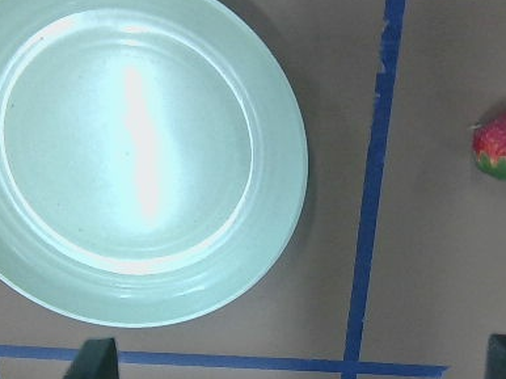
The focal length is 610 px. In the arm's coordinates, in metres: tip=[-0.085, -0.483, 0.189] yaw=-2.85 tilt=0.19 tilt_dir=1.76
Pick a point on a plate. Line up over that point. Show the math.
Plate: pixel (117, 147)
Going straight down, the gripper lands at: (292, 150)
Gap right in the image ≈ -0.095 m
Gap up in the image ≈ -0.003 m
Image right, in the arm's axes = (cos(yaw), sin(yaw)) = (cos(-2.85), sin(-2.85)) = (-0.958, -0.287)
Image up, in the arm's axes = (-sin(yaw), cos(yaw)) = (0.287, -0.958)
Move = gap right × image right + gap up × image up = -0.095 × (-0.958, -0.287) + (-0.003) × (0.287, -0.958) = (0.090, 0.030) m
New position = tip + move = (-0.085, -0.483) + (0.090, 0.030) = (0.005, -0.453) m
Length of the move = √(0.090² + 0.030²) = 0.095 m
Already lined up (within 0.02 m)? 0.095 ≥ 0.02, so no
